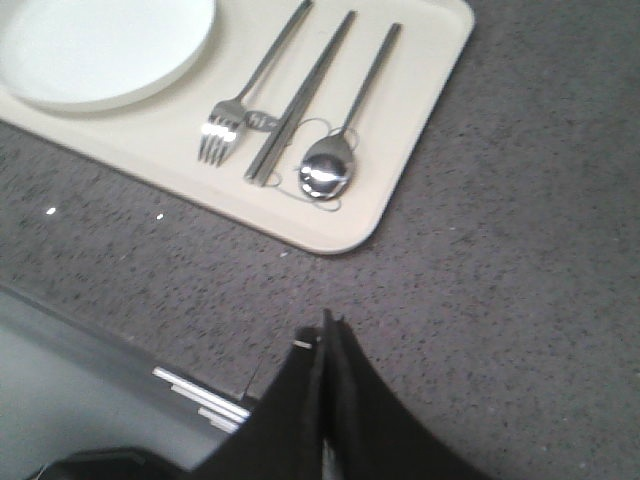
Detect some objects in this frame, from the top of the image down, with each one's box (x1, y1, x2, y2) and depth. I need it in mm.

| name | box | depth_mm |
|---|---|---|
| white plate | [0, 0, 215, 111] | 398 |
| beige tray | [0, 0, 474, 254] | 360 |
| metal fork | [198, 0, 313, 166] | 364 |
| metal chopsticks | [245, 11, 356, 186] | 347 |
| metal spoon | [298, 23, 401, 201] | 345 |

